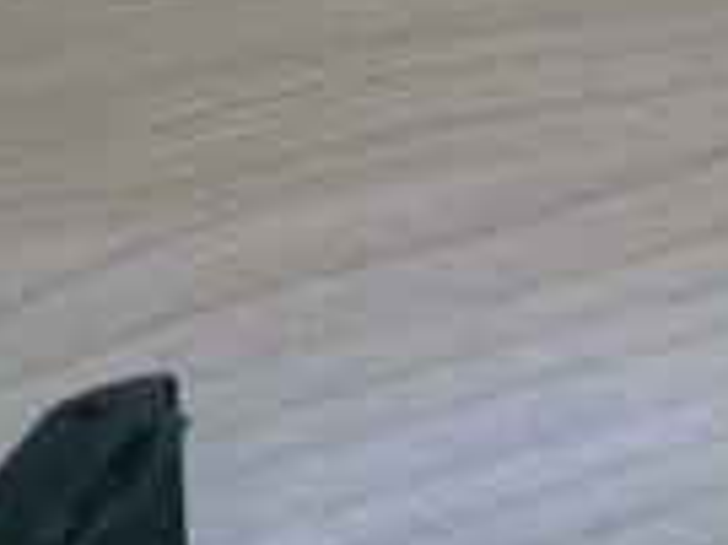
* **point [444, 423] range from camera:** 13.5cm.
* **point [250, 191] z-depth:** 15.3cm.
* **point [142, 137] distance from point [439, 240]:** 4.1cm.
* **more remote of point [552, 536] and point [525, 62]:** Point [525, 62].
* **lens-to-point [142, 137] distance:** 15.6cm.
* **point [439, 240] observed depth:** 15.4cm.
